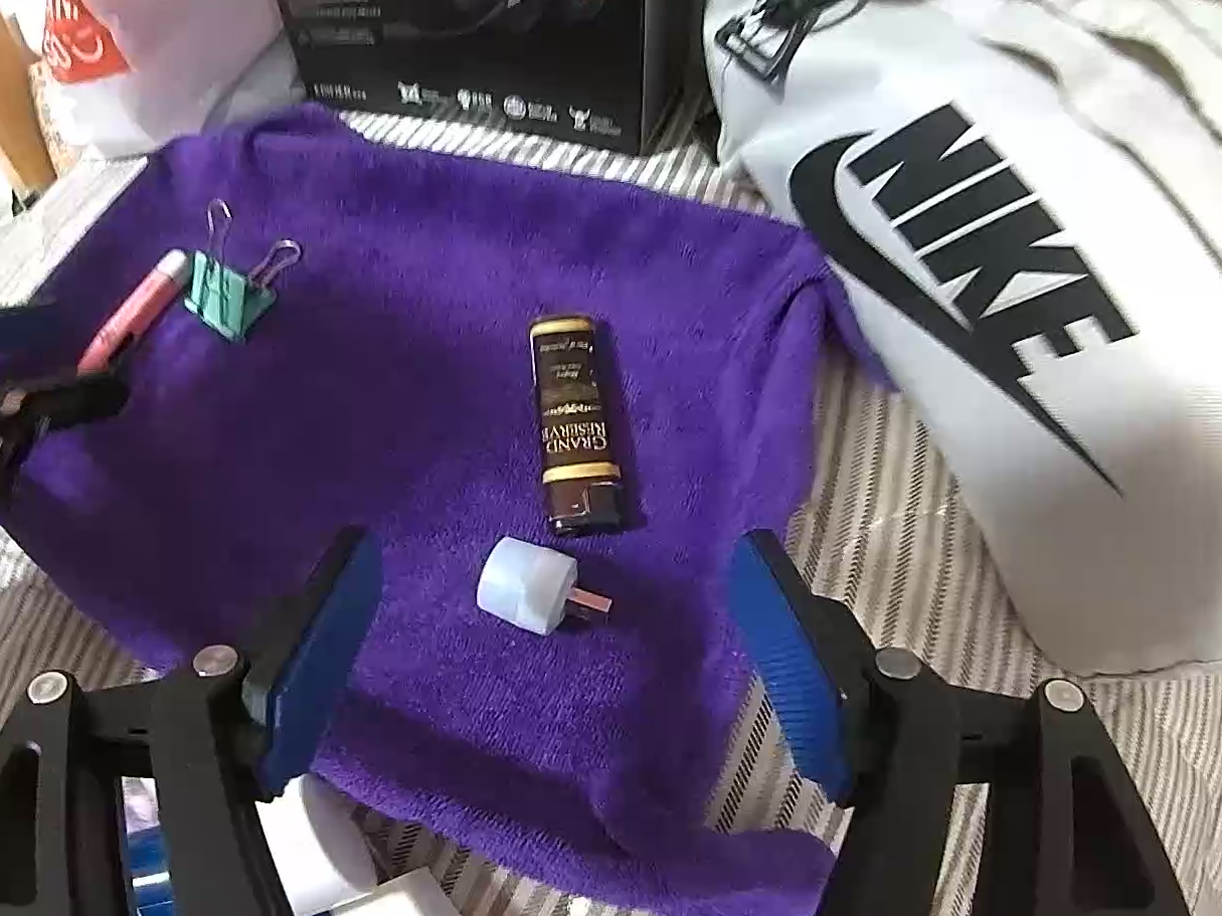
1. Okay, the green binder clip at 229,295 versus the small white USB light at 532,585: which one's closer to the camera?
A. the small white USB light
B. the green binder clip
A
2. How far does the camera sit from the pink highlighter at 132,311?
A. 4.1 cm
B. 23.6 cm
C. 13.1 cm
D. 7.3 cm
B
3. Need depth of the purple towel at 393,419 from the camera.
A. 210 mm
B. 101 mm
A
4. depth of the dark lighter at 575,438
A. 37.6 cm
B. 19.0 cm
B
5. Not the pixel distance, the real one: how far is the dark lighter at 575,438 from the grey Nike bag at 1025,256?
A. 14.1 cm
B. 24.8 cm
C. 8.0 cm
A
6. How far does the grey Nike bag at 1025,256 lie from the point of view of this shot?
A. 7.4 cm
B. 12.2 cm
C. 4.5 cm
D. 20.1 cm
B
